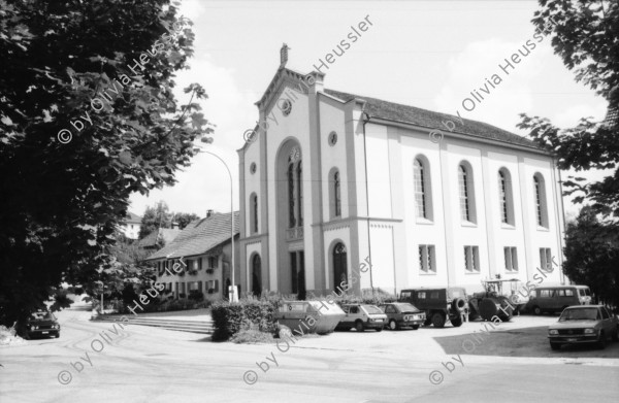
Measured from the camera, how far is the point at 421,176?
121ft

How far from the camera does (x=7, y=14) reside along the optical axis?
540 centimetres

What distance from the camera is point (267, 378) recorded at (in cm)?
1273

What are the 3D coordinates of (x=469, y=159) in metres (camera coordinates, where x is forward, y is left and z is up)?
(39.38, -11.87, 3.13)

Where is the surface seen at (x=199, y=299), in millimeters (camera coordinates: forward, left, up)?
(48906, 10100, -9009)

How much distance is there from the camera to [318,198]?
35594 mm

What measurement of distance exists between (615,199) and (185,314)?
35933 mm

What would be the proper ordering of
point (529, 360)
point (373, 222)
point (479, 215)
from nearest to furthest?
point (529, 360), point (373, 222), point (479, 215)

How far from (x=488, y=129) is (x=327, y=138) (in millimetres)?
17479

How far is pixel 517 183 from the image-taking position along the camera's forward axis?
42469 mm

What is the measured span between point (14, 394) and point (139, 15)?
9732 millimetres

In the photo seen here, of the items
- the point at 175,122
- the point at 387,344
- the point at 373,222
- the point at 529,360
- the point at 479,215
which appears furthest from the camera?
the point at 479,215

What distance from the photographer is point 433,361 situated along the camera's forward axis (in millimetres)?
15766

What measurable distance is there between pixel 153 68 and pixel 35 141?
157 centimetres

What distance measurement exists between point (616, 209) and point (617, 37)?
8.71 feet

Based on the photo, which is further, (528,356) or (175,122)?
(528,356)

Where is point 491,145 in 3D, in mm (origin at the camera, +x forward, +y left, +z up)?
(41000, -14032, 4293)

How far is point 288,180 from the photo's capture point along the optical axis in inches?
1565

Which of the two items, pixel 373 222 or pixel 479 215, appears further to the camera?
pixel 479 215

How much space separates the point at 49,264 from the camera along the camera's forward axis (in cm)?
566

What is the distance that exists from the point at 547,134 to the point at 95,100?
715 centimetres

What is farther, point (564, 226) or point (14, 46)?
point (564, 226)

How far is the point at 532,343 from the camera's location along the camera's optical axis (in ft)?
63.9
